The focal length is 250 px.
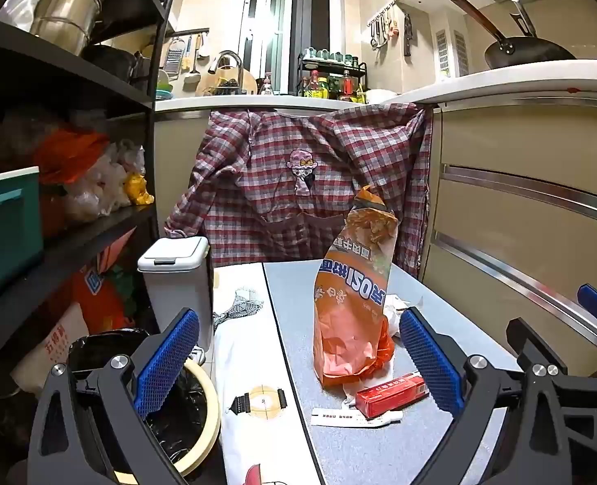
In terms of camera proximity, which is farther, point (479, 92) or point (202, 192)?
point (202, 192)

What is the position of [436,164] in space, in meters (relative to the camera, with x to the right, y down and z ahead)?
(0.359, -0.202, 0.565)

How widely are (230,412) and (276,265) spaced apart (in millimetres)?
474

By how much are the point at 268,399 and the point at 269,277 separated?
1.222 ft

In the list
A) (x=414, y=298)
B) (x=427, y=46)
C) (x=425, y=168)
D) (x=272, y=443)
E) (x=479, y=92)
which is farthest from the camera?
(x=427, y=46)

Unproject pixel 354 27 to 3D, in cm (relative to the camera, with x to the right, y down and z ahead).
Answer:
(36.9, -142.6, 118.6)

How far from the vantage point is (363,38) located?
1.176 meters

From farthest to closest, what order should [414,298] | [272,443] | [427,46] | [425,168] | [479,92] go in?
[427,46]
[425,168]
[414,298]
[479,92]
[272,443]

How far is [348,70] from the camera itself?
118.2 centimetres

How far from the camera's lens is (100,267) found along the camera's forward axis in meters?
0.493

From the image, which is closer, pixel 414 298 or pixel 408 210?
pixel 414 298

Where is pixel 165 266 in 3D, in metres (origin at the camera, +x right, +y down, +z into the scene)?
(-0.358, 0.065, 0.612)

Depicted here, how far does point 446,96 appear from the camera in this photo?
0.460 metres

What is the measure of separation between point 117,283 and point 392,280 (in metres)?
0.838

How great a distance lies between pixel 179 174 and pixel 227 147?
0.643 feet

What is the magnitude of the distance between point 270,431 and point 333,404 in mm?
93

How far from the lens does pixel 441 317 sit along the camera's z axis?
458 millimetres

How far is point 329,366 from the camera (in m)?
0.303

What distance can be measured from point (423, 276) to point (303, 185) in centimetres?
47.5

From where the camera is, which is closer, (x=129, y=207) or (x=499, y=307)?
(x=499, y=307)

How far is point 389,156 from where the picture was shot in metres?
0.620

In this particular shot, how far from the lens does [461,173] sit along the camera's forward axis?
48.1cm

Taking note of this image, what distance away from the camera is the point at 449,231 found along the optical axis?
542 millimetres
